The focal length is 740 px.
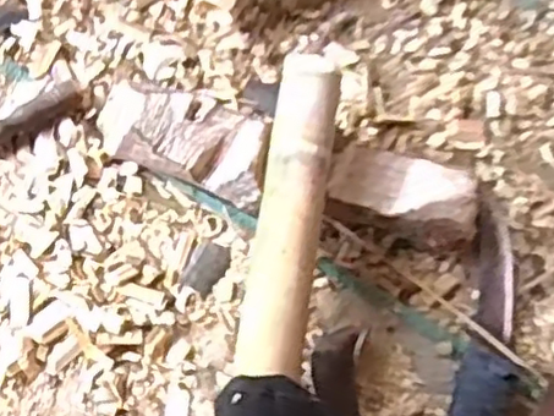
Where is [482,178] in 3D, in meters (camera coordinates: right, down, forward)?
(0.187, -0.030, 0.820)

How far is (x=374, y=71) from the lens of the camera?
2.693 ft

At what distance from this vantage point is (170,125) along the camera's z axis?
2.167ft

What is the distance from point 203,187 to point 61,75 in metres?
0.182

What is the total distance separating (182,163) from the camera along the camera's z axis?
66.2cm

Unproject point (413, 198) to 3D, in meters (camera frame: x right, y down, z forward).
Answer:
(0.111, -0.009, 0.722)

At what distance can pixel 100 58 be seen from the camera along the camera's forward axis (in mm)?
718

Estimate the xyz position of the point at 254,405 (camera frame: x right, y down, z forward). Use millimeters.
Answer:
(-20, 144, 562)

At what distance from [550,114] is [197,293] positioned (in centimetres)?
41.7

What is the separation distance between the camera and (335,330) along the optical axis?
0.716 m

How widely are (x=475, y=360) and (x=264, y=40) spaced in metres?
0.358

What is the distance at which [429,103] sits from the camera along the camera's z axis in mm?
823

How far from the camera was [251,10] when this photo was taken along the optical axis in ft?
2.631

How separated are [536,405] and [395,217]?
20.0 centimetres

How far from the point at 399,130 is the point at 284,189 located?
0.201 meters

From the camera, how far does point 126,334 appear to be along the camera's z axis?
2.101 ft

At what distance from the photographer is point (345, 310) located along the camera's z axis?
0.727 meters
